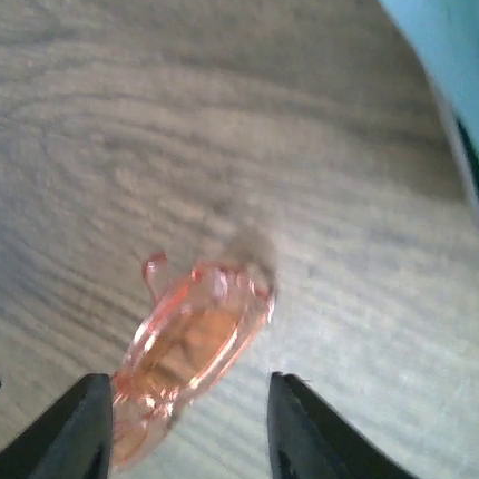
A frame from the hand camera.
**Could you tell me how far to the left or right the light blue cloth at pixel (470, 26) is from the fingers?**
Right 6.6 cm

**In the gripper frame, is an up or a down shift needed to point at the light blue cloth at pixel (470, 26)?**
Up

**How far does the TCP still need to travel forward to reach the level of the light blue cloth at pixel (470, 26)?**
Roughly 4.2 cm

